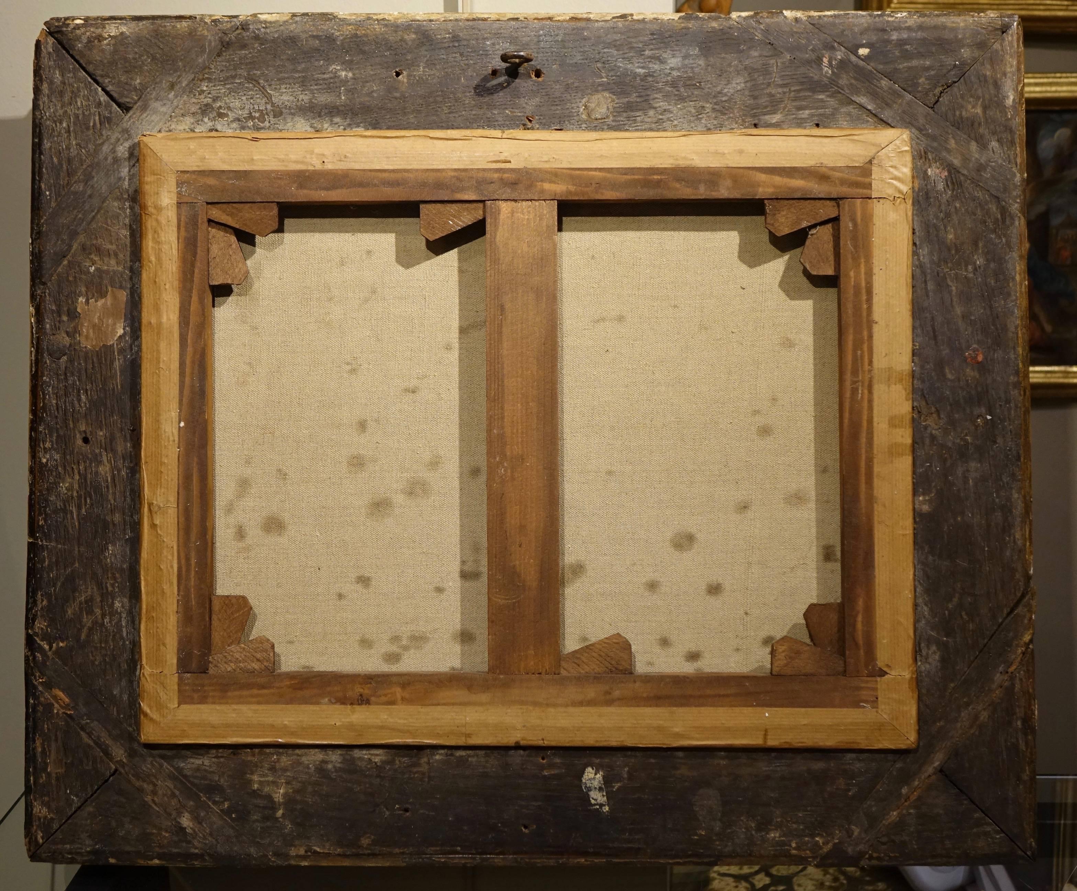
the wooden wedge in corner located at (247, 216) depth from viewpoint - 67.0 centimetres
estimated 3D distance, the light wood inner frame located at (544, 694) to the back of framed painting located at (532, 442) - 17.2 centimetres
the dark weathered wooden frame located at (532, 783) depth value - 65.9 centimetres
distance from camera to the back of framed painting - 66.1 centimetres
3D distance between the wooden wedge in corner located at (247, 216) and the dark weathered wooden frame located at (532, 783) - 43.9 centimetres
